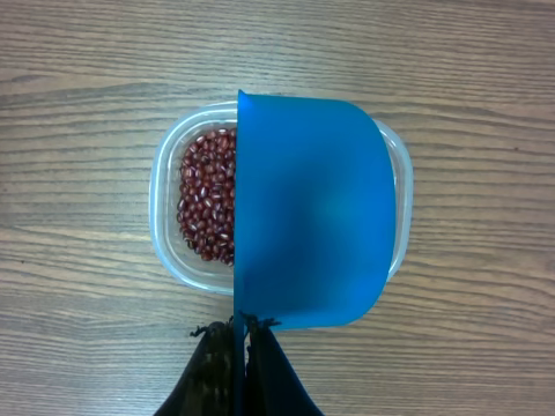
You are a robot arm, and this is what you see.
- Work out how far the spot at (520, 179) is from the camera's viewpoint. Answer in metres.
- Around 0.322 metres
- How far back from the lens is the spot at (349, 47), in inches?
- Around 11.7 inches
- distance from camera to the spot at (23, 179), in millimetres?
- Around 281 millimetres
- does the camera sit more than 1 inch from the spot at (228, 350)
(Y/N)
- Y
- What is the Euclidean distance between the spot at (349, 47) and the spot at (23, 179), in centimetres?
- Around 27.7 centimetres
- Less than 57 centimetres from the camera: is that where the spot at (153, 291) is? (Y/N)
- Y
